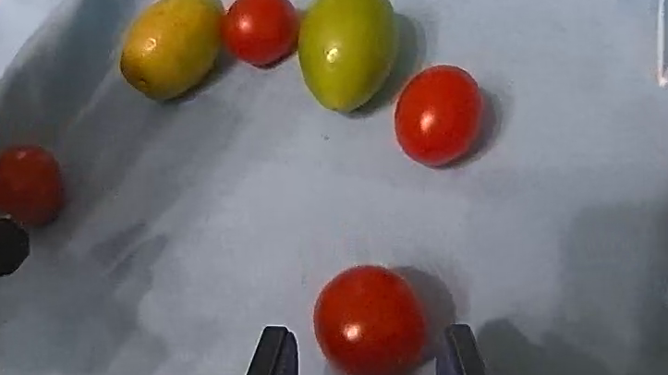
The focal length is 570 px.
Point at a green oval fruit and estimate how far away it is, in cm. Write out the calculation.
Location: (346, 39)
Endpoints: (298, 47), (396, 47)
Size in the image = 396 - 298 = 98 px
True size ~ 3.1 cm
Depth = focal length * true size / size in the image = 570 * 3.1 / 98 = 18.0 cm
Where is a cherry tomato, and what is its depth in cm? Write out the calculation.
Location: (366, 314)
Endpoints: (319, 344), (418, 302)
Size in the image = sqrt((418 - 319)**2 + (344 - 302)**2) = 108 px
True size ~ 2.5 cm
Depth = focal length * true size / size in the image = 570 * 2.5 / 108 = 13.2 cm
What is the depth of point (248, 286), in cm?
15.9
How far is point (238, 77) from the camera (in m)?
0.207
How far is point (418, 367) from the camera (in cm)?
13.5
